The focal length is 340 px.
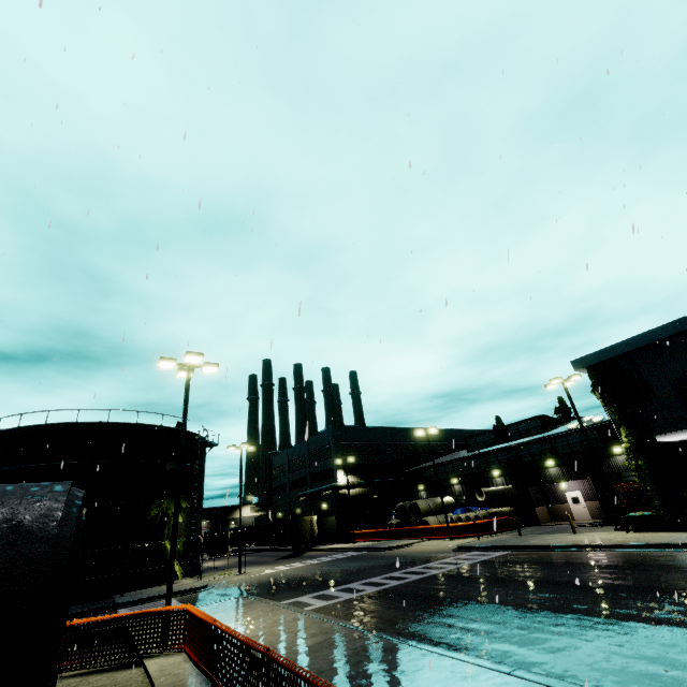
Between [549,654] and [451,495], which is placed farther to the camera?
[451,495]

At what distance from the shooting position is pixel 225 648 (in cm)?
725

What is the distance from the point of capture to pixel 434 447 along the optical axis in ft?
195

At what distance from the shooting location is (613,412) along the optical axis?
2203 cm

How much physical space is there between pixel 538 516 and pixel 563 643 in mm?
31151

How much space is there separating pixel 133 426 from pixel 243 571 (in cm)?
1531

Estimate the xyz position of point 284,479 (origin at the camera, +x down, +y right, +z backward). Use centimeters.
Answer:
(2404, -1036, -6081)

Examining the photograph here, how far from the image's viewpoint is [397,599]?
45.0ft

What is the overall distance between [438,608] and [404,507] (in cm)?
3057

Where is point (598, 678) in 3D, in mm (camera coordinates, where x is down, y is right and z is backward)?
(6126, 4656, -6273)

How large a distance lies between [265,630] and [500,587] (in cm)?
896

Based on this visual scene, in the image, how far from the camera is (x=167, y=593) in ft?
38.0

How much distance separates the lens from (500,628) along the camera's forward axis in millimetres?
9281

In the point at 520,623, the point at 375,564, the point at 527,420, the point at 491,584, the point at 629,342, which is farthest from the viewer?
the point at 527,420

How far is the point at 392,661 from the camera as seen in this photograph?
746cm

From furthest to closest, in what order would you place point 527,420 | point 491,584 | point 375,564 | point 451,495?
point 451,495, point 527,420, point 375,564, point 491,584

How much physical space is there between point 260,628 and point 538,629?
836 centimetres

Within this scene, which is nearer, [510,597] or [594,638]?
[594,638]

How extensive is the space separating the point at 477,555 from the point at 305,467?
37.1m

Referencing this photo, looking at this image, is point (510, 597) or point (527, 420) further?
point (527, 420)

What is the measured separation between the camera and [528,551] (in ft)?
67.6

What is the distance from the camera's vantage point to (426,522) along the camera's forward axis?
37.3 meters

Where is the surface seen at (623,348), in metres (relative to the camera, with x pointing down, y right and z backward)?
(0.30, 17.57, -21.58)
